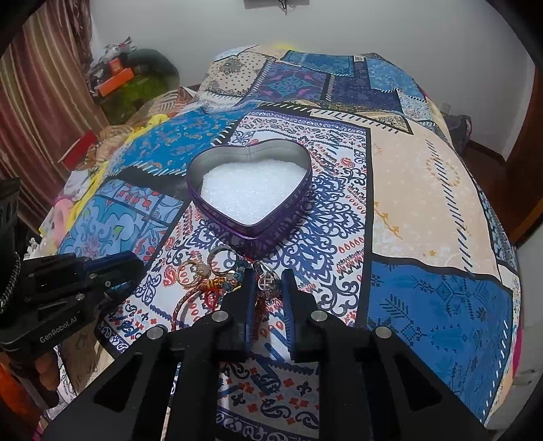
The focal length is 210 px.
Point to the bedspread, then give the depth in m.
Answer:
(424,189), 0.172 m

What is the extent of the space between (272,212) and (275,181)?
0.042m

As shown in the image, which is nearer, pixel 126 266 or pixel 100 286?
pixel 100 286

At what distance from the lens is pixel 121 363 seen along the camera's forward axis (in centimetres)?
4.7

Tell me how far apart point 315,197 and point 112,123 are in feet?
6.502

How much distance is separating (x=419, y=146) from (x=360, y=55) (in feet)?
2.038

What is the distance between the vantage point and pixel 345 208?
163 mm

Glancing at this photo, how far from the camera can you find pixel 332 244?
5.55 inches

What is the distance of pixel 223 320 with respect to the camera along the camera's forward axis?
7.6 cm

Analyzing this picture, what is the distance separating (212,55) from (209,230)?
1.649 meters

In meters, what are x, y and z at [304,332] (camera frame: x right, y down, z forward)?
(0.015, 0.041, 0.071)

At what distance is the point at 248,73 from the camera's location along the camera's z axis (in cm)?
50.8

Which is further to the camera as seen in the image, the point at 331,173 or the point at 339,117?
the point at 339,117

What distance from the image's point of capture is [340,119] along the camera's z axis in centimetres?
25.0

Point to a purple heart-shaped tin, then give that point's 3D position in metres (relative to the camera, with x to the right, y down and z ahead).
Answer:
[251, 193], at (-0.010, -0.023, 0.154)

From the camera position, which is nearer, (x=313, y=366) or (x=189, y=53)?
(x=313, y=366)

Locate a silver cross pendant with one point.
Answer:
(265, 281)

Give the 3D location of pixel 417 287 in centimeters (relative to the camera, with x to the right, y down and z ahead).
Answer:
(10.4, 4.2, 10.9)

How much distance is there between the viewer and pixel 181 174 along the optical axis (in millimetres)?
221

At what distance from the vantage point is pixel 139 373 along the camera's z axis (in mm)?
45
